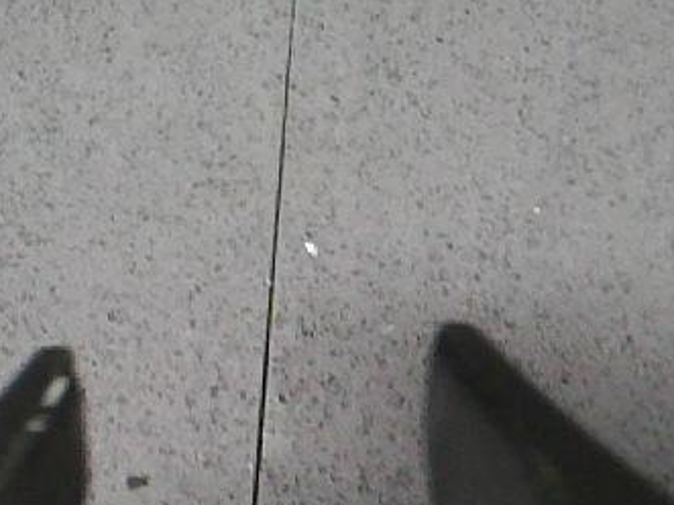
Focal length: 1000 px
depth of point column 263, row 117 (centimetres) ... 39.1
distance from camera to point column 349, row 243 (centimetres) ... 37.5
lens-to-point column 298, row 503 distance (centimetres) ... 34.7
